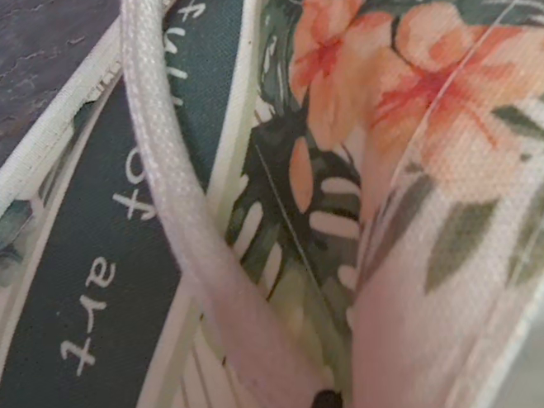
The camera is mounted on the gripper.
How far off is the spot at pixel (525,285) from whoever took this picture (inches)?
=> From where the picture was taken, the spot at pixel (525,285) is about 2.9 inches away.
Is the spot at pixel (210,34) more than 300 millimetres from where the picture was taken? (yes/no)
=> no
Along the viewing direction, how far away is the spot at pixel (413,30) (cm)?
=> Measured from the camera, the spot at pixel (413,30) is 10.1 centimetres away.
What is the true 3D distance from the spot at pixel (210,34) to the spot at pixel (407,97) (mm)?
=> In the real scene, the spot at pixel (210,34) and the spot at pixel (407,97) are separated by 78 millimetres, point to point.
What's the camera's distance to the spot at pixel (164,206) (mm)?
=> The distance from the camera to the spot at pixel (164,206) is 143 millimetres.
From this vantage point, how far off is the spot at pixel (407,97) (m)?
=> From the viewpoint of this photo, the spot at pixel (407,97) is 0.094 metres away.
